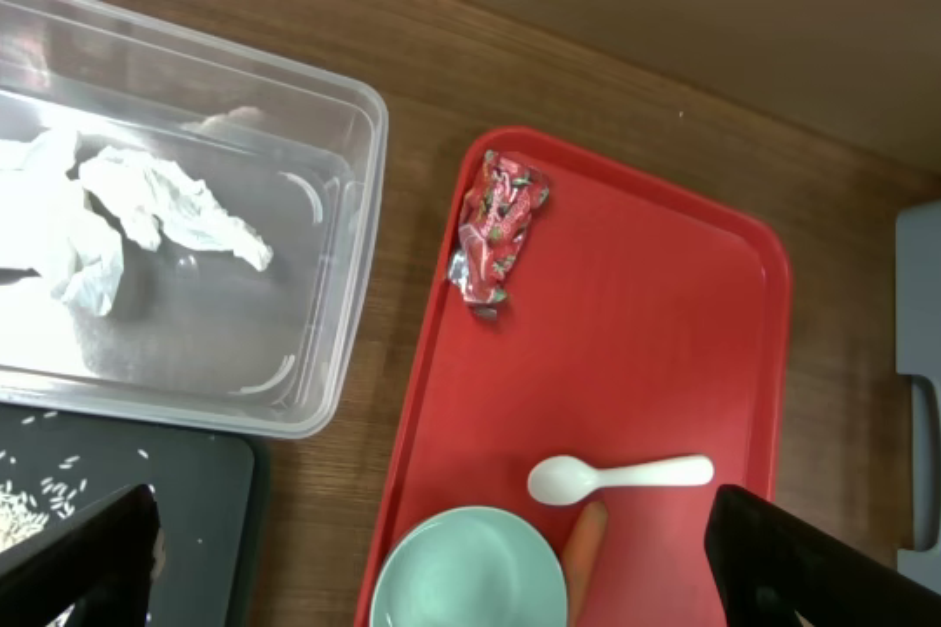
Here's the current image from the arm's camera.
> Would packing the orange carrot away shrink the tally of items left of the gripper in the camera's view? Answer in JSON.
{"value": "no"}
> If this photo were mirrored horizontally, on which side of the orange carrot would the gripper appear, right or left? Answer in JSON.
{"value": "right"}
